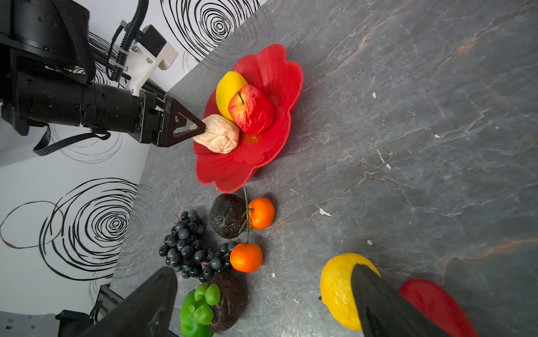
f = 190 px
**Suppose the image is a map with north at the bottom. Is the red fruit at [251, 109] north of the yellow fruit at [337, 295]?**
No.

**Which should a helper touch first if told to work through the objects from left to right in this photo, the red fruit at [251, 109] or the yellow fruit at [337, 295]?**
The red fruit.

**To carry something from the yellow fruit at [337, 295] over to the red fruit at [251, 109], which direction in the camera image does the arm travel, right or left?**
Left.

**Would a stick that only spans the distance from the camera to the red fruit at [251, 109] be long enough to touch the yellow fruit at [337, 295] from the camera?**
Yes.

